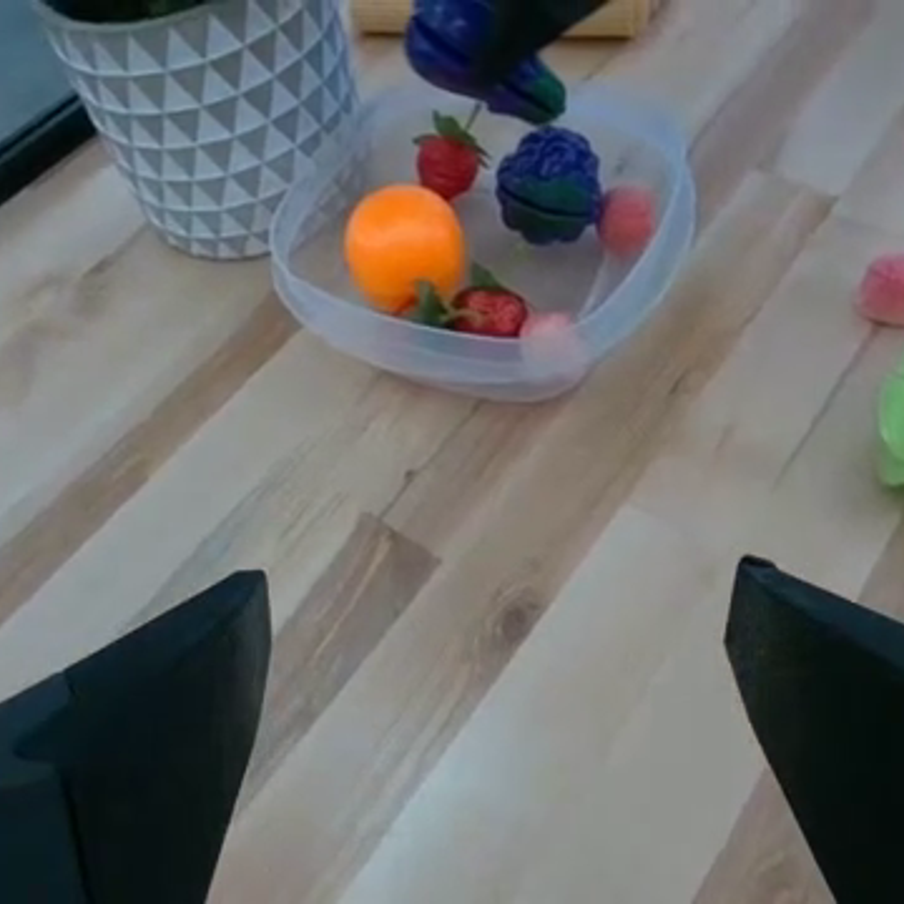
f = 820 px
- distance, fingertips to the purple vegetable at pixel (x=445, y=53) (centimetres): 25.2
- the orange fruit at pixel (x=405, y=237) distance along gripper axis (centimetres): 26.0
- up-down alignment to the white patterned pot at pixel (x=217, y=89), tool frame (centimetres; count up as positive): 8.7
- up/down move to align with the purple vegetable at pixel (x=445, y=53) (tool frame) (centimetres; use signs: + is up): 9.4
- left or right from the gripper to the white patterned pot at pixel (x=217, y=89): left
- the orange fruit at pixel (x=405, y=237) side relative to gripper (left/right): left
